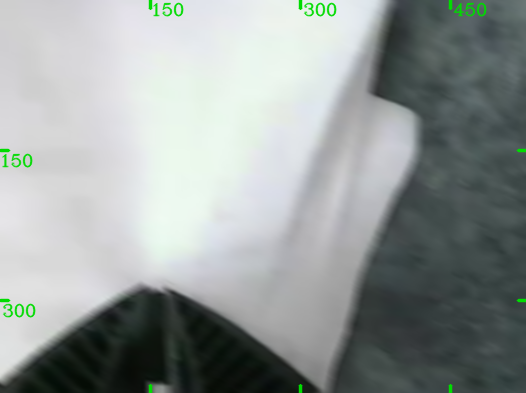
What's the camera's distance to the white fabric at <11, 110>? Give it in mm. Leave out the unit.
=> 131
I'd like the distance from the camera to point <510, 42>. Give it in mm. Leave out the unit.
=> 133
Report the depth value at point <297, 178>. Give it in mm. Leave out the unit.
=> 134
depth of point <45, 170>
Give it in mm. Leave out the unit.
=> 134
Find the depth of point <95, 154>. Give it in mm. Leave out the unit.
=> 134
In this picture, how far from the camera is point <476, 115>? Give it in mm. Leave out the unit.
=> 138
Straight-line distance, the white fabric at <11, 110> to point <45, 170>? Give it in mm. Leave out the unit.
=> 13
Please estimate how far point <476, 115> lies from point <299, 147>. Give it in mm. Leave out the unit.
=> 34
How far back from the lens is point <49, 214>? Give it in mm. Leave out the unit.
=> 136
